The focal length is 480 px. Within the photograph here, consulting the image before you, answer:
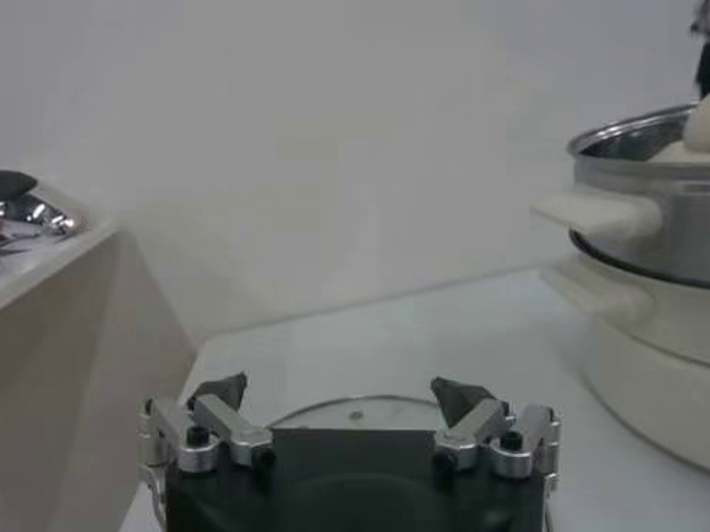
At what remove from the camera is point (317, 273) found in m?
0.689

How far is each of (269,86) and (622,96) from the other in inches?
18.03

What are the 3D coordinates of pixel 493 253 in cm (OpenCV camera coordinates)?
(19.8, -1.8, 69.9)

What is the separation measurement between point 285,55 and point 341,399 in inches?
16.56

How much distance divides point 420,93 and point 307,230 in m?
0.234

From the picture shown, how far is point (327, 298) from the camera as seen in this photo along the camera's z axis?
0.702 metres

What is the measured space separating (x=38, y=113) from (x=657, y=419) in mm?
742

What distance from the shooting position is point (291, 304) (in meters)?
0.701

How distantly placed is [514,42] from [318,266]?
384 mm

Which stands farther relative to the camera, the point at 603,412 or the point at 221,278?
the point at 221,278

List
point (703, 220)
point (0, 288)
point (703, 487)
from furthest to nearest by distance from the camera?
point (0, 288), point (703, 487), point (703, 220)

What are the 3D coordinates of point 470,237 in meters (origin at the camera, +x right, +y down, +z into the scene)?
(0.163, -0.040, 0.689)

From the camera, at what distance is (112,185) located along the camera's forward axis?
0.626 metres

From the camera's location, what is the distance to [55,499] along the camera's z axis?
77.1cm

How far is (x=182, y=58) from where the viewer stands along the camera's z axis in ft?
1.915

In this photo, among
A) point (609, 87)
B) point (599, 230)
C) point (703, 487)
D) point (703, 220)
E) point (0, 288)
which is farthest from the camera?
point (609, 87)

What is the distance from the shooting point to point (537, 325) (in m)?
0.563

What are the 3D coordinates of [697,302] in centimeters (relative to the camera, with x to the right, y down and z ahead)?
(20.5, 2.2, 29.8)

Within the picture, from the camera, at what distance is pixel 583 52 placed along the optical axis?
2.018 feet

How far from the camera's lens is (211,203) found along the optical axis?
645 millimetres

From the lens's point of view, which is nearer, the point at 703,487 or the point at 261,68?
the point at 703,487

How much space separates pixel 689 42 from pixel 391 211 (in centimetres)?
42.5

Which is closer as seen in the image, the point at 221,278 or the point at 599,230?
the point at 599,230
